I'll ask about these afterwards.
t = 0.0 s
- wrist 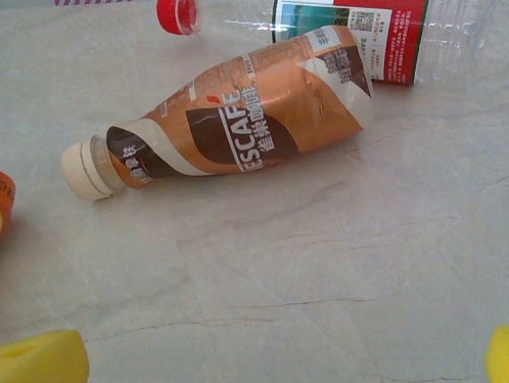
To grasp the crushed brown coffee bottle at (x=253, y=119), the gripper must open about 2.1 inches.
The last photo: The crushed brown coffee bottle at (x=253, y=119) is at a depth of 7.5 inches.
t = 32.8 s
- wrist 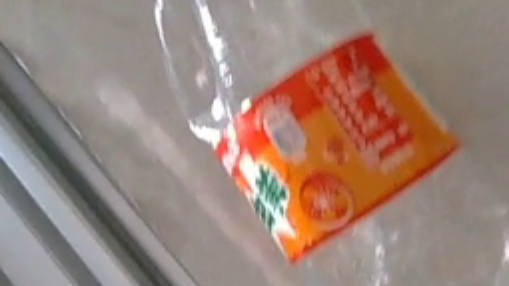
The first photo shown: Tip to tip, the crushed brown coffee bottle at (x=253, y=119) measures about 6.3 inches.
